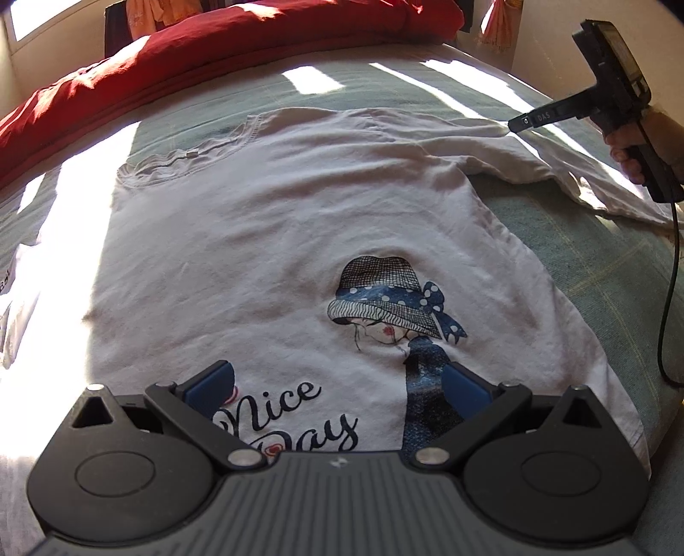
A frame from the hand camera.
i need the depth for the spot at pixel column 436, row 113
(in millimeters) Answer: That's 361 mm.
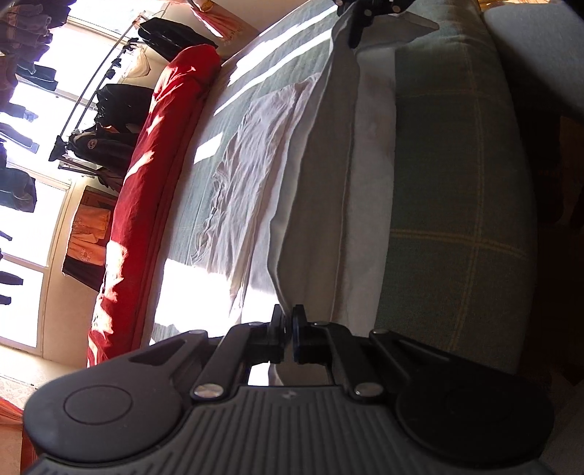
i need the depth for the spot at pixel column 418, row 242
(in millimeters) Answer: That's 205 mm.
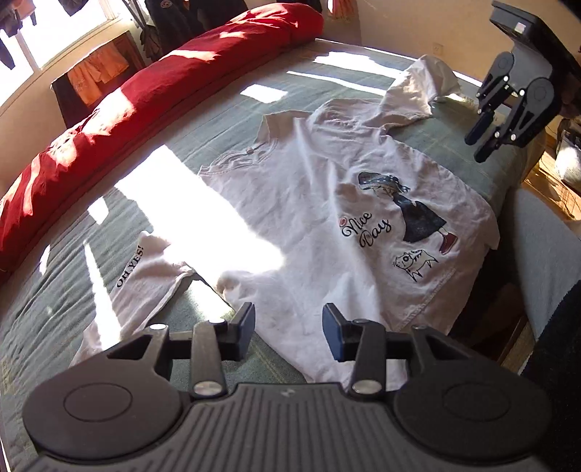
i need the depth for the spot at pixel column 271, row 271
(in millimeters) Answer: That's 363 mm.
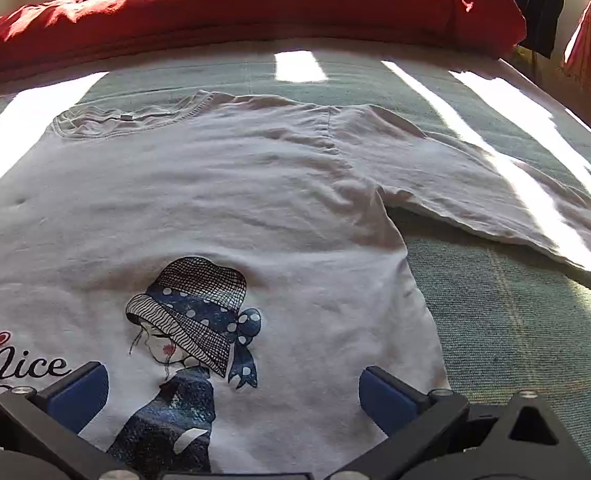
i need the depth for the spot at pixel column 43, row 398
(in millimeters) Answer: That's 80 mm.
